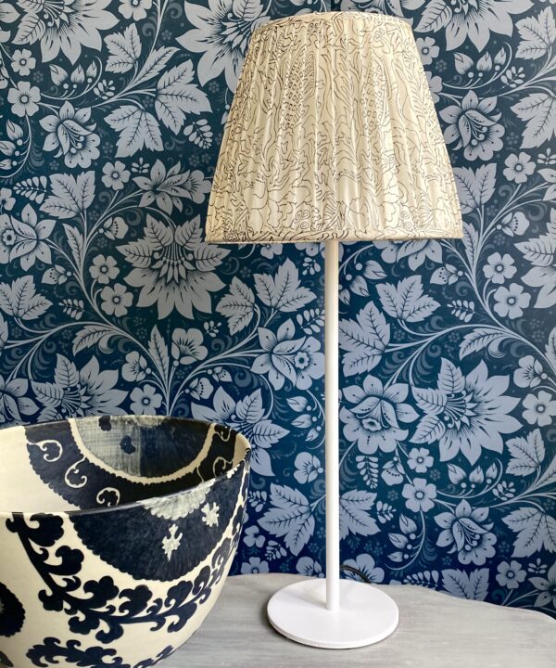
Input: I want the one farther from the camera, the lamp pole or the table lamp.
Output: The lamp pole.
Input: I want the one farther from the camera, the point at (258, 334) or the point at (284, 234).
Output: The point at (258, 334).
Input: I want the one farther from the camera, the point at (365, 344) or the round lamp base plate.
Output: The point at (365, 344).
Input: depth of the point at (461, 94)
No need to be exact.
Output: Estimated at 120 centimetres.
